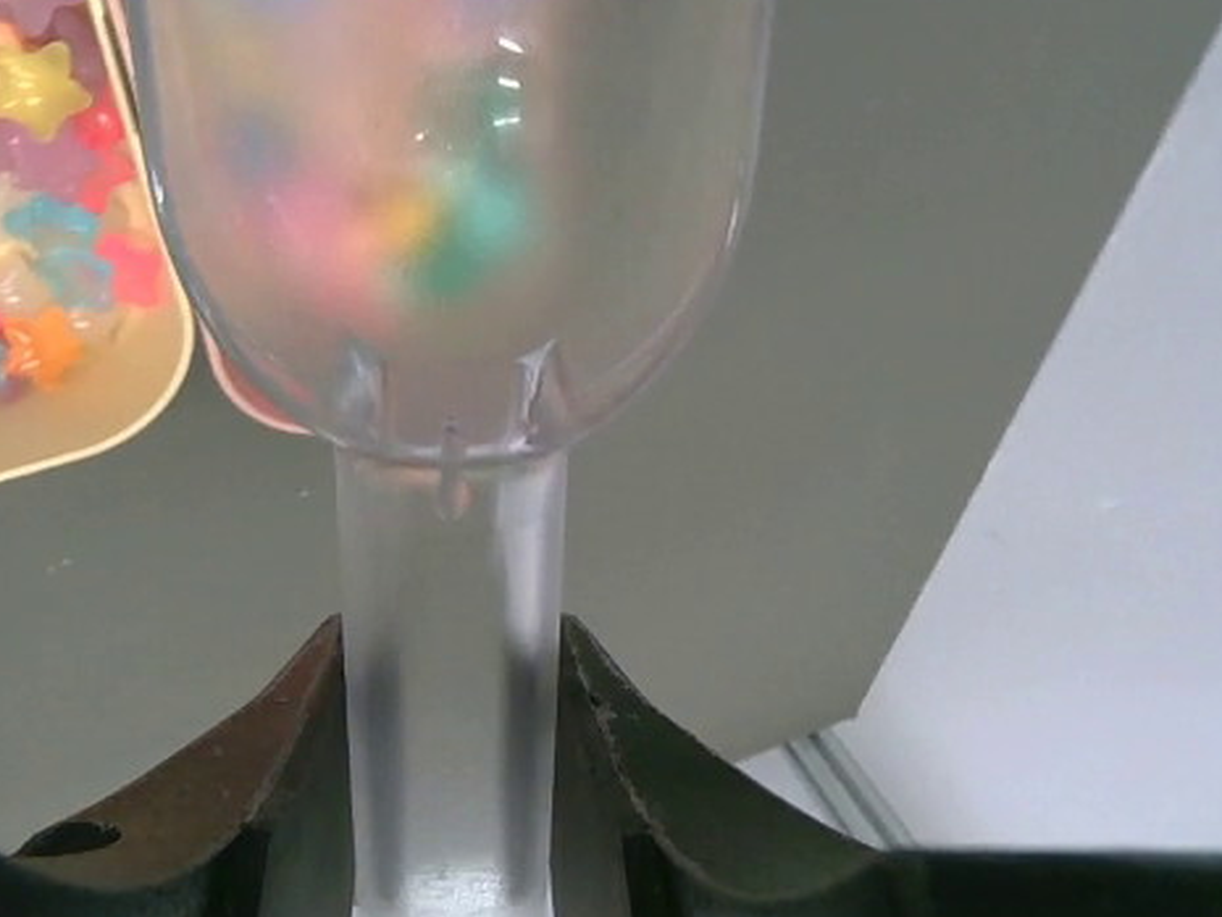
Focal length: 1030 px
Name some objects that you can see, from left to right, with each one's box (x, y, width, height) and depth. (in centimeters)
colorful star bead: [5, 307, 79, 82]; 27.4 cm
colorful star bead: [97, 234, 69, 73]; 26.8 cm

